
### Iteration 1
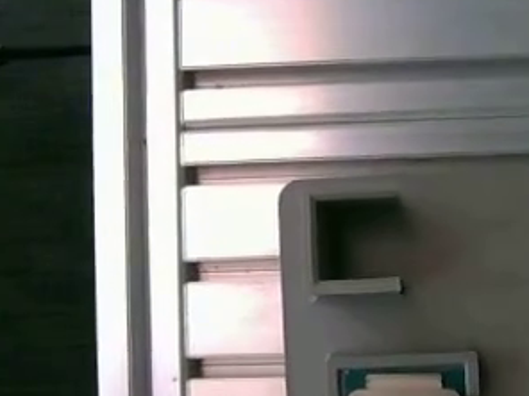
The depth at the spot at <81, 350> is 117.3 cm.

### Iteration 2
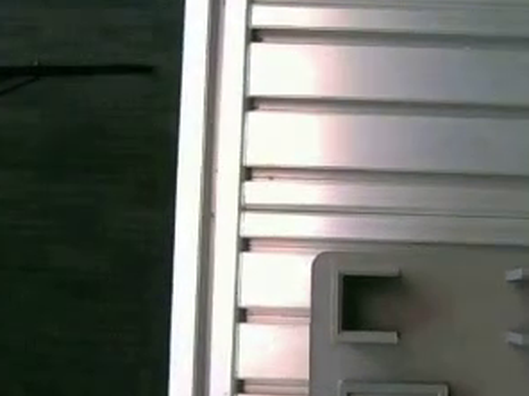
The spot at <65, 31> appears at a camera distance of 136.2 cm.

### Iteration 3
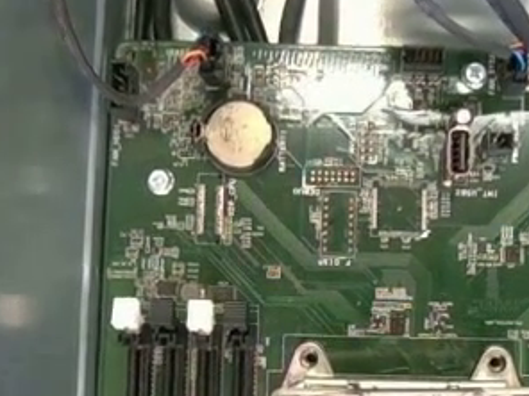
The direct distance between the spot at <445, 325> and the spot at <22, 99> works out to 12.7 cm.
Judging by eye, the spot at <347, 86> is 22.0 cm from the camera.

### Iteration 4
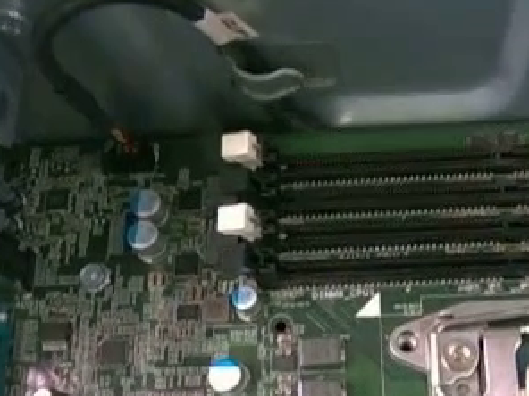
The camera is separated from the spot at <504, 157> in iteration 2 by 38.7 cm.
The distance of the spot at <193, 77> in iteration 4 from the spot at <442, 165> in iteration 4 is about 6.8 cm.
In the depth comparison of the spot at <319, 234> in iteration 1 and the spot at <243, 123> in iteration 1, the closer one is the spot at <319, 234> in iteration 1.
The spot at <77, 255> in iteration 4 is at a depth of 19.9 cm.
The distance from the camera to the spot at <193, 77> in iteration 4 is 18.5 cm.
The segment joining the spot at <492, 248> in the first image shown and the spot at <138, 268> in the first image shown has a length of 14.6 cm.
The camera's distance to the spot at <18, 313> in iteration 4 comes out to 19.4 cm.
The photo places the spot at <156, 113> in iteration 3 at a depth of 22.7 cm.
